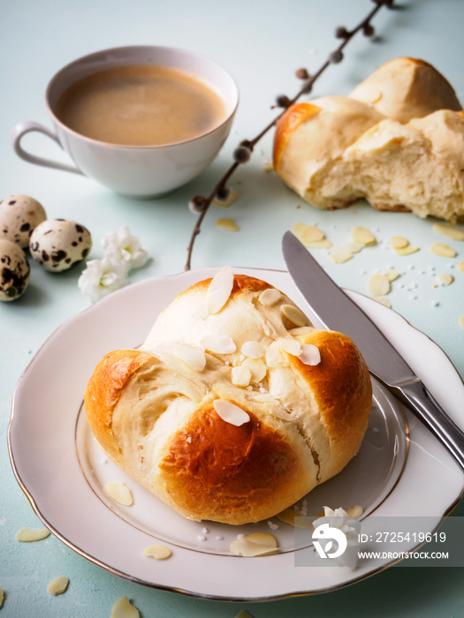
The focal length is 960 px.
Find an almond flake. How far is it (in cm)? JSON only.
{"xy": [219, 290], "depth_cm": 40.2}
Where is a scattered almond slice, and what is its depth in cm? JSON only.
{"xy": [254, 545], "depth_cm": 36.4}
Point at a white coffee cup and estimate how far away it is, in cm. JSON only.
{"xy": [134, 159], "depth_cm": 52.3}
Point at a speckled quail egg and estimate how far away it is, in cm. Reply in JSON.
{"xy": [59, 244], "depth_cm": 50.5}
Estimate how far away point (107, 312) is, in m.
0.454
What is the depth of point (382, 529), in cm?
36.6
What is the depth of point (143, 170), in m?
0.534
